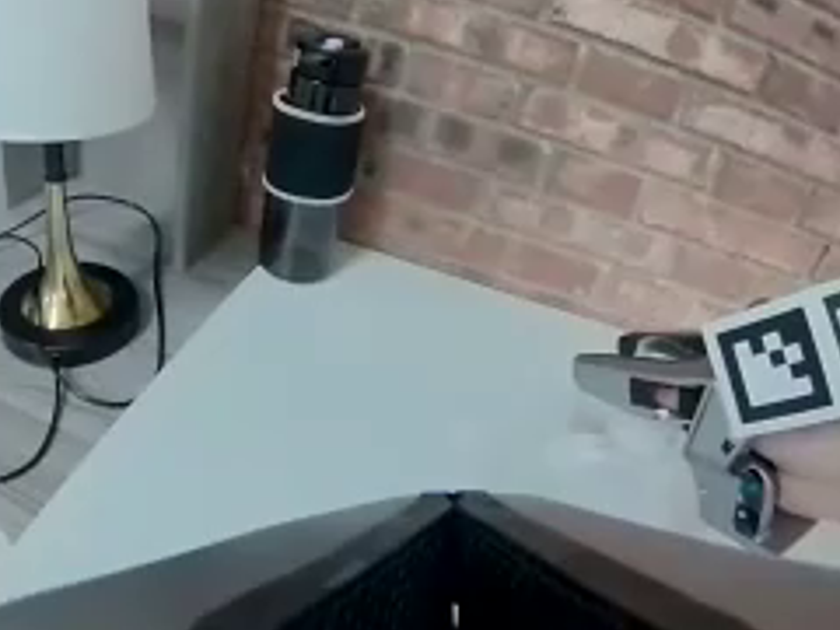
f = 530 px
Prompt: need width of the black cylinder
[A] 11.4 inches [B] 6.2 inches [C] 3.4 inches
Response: C

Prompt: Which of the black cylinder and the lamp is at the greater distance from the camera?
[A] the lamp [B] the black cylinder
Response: B

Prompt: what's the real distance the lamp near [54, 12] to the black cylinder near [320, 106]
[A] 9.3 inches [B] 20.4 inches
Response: A

